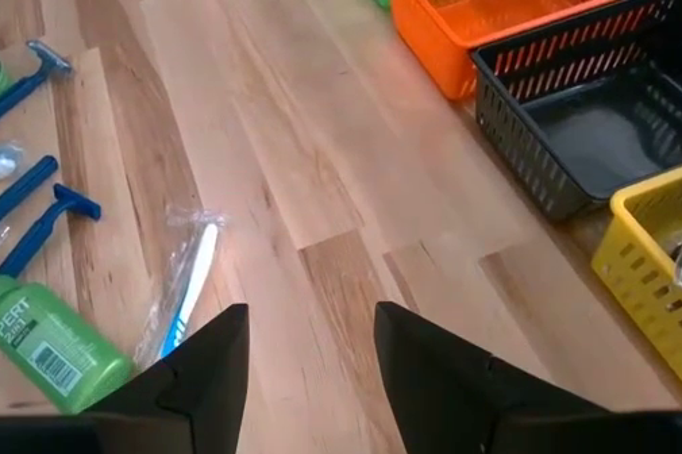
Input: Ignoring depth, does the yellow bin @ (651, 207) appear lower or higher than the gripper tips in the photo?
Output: higher
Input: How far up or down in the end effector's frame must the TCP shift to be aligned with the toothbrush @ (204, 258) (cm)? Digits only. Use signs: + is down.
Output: 4.2
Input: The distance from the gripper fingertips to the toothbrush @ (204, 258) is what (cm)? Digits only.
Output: 15.4
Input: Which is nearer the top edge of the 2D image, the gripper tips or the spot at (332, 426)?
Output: the gripper tips
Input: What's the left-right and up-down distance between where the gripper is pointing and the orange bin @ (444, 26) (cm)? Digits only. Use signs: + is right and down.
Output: 8.7, -8.5
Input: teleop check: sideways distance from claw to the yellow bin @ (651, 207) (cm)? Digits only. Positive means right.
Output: 16.6
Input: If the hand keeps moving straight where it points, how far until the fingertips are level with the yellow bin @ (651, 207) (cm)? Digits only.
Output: 10.1
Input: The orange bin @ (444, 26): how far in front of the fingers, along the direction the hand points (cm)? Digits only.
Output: 18.8
